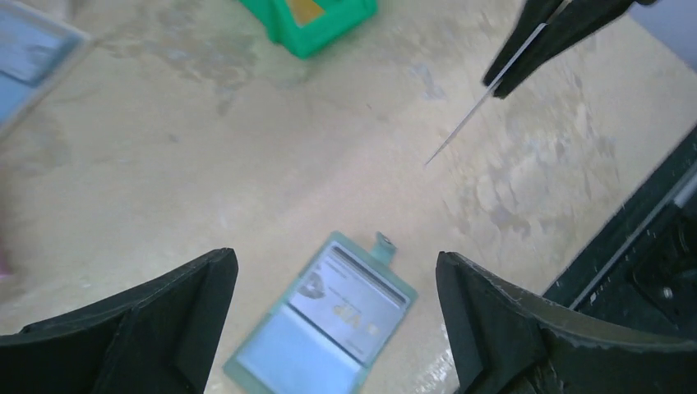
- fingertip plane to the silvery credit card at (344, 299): 6.8 cm.
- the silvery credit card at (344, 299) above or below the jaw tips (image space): Below.
